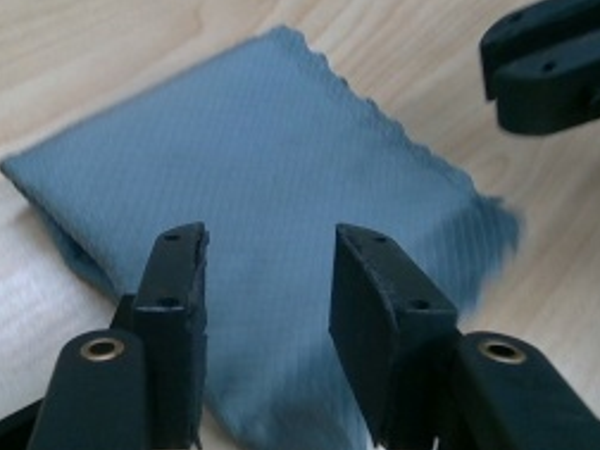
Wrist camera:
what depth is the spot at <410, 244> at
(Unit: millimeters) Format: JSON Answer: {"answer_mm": 175}
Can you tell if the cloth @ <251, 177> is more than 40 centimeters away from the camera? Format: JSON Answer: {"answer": false}
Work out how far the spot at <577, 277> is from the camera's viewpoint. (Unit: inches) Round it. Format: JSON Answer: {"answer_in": 8}
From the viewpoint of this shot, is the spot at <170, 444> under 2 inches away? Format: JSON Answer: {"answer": false}
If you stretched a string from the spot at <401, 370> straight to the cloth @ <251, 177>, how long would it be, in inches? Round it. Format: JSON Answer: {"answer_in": 4}
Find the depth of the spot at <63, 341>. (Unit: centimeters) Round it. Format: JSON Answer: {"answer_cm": 13}
